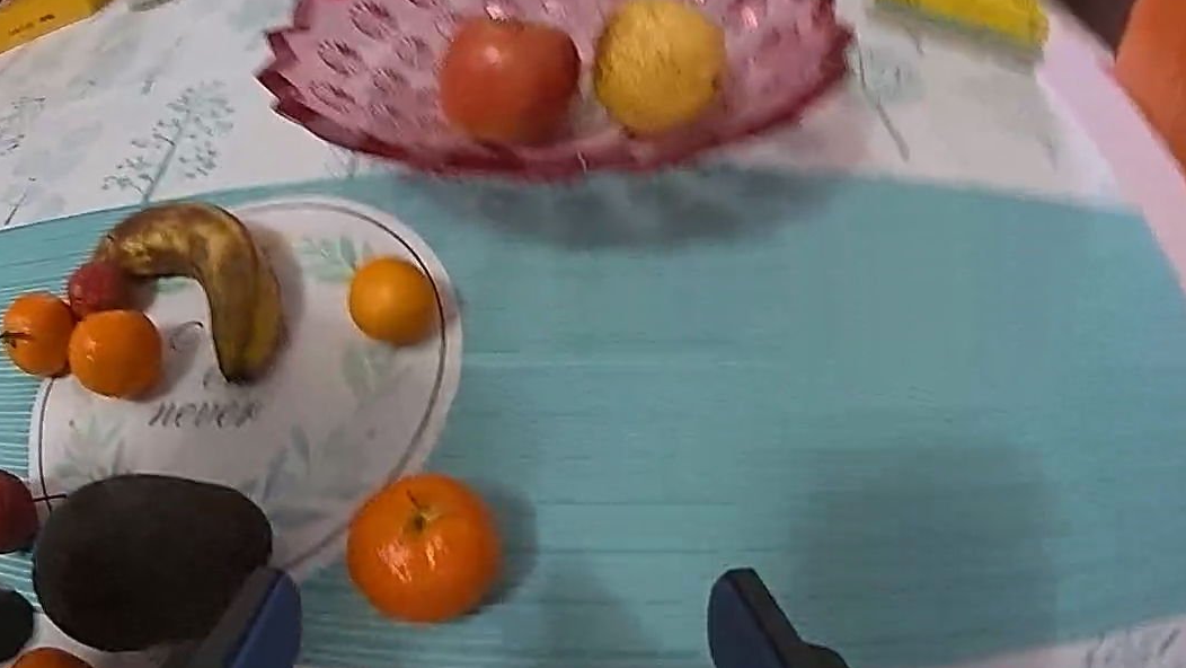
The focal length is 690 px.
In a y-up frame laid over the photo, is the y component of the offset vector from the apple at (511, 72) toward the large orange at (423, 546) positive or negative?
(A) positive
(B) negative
(B) negative
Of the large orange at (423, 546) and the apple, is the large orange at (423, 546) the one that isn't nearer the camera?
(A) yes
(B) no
(B) no
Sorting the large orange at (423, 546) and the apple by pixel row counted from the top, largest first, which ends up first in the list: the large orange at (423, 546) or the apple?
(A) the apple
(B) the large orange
(B) the large orange
